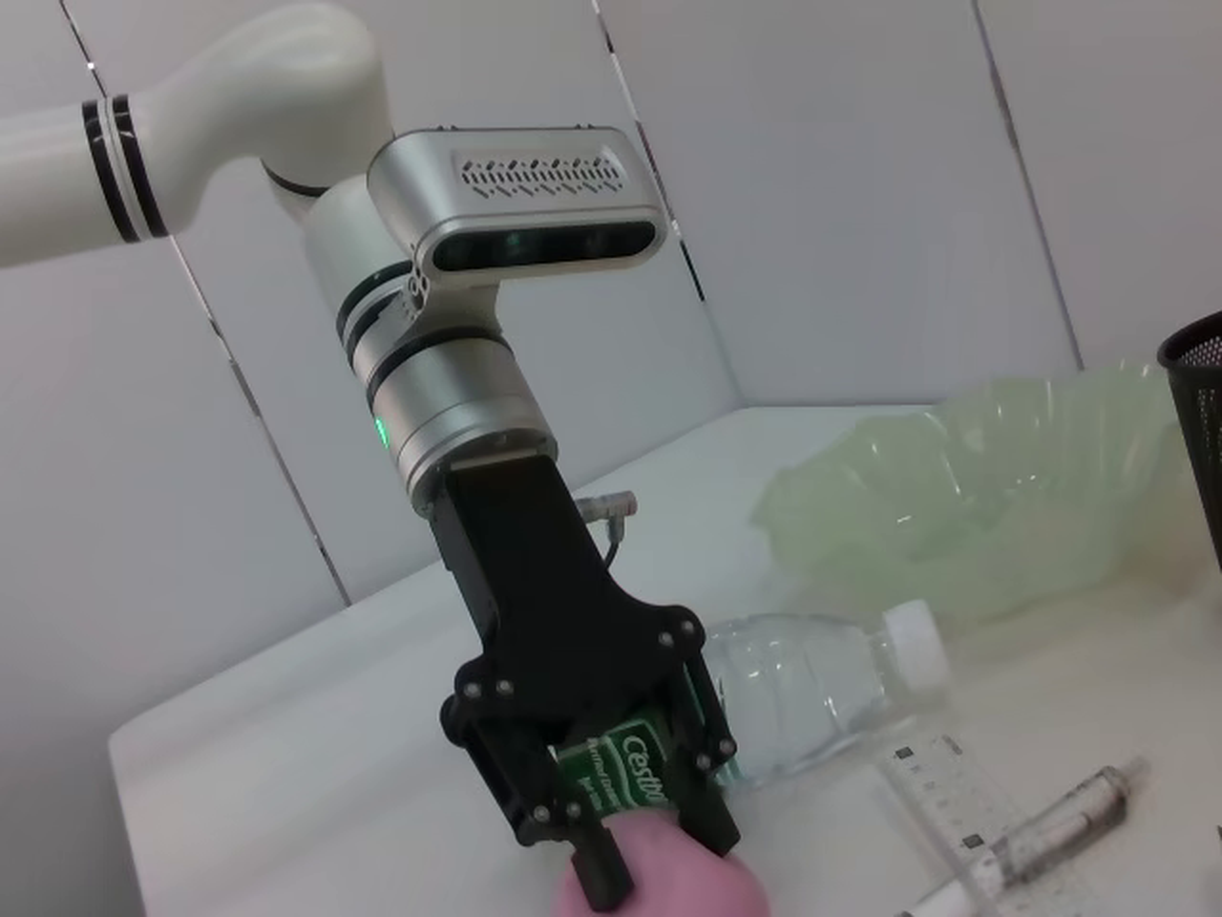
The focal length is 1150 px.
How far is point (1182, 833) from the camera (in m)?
0.334
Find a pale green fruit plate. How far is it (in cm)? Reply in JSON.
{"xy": [990, 501], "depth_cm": 61.2}
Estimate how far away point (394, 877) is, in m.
0.492
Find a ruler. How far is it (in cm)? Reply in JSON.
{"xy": [961, 807], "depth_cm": 38.3}
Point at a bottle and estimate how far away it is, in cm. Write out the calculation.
Pixel: (804, 682)
Opposite edges: (822, 618), (835, 753)
Span in pixels = sqrt((835 - 822)^2 + (753 - 618)^2) = 136 px
Physical span: about 5.1 cm
Distance from the camera = focal length * physical span / span in pixels = 1150 * 5.1 / 136 = 43.1 cm
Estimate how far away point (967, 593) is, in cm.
49.4
